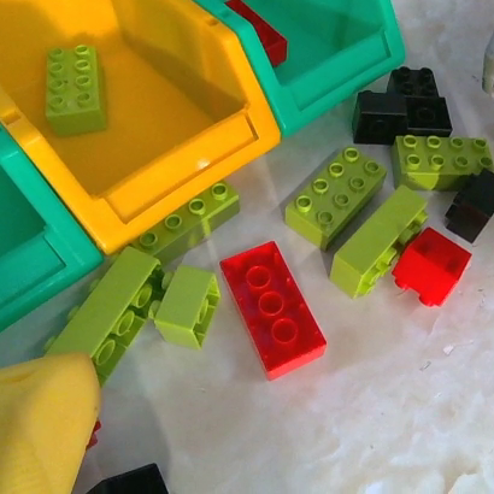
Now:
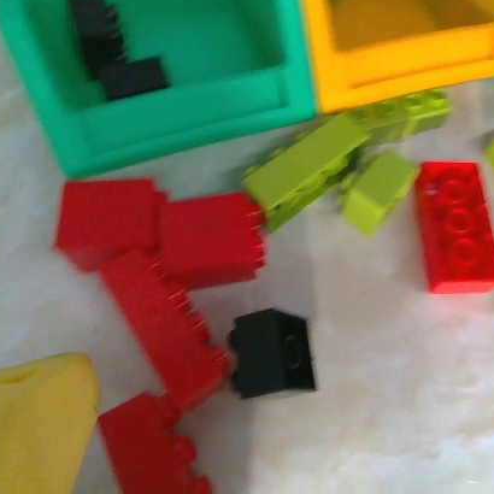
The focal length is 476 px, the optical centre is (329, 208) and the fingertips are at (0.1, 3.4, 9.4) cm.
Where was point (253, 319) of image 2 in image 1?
out of view
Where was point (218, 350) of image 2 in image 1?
out of view
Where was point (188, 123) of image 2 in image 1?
out of view
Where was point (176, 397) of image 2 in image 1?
out of view
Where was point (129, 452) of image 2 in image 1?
out of view
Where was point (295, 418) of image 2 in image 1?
out of view
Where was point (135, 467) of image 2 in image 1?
out of view
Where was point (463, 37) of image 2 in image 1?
[220, 133]
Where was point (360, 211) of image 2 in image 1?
[177, 333]
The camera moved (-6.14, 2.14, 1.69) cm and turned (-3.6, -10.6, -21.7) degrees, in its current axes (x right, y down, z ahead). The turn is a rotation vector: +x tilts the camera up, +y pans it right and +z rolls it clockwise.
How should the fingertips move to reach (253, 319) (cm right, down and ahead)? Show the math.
Match in image 1: out of view, so can't triangulate
Depth ≈ 18.8 cm
Right of the camera = (x − centre x) × depth ÷ focal length = (253 − 329) × 18.8 ÷ 476 = -3.0 cm
Down from the camera = (y − centre y) × depth ÷ focal length = (319 − 208) × 18.8 ÷ 476 = 4.4 cm
Offset = (right, down, depth) − fingertips = (-3.0, 4.4, 18.8) − (0.1, 3.4, 9.4) = (-3.1, 1.0, 9.4) cm
Would closing now pinch that exact spot? no
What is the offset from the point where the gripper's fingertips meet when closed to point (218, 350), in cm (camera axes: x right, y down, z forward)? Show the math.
Match in image 1: out of view, so can't triangulate
Depth ≈ 18.8 cm
Right of the camera = (x − centre x) × depth ÷ focal length = (218 − 329) × 18.8 ÷ 476 = -4.4 cm
Down from the camera = (y − centre y) × depth ÷ focal length = (350 − 208) × 18.8 ÷ 476 = 5.6 cm
Offset = (right, down, depth) − fingertips = (-4.4, 5.6, 18.8) − (0.1, 3.4, 9.4) = (-4.5, 2.2, 9.4) cm
Would closing now pinch that exact spot? no
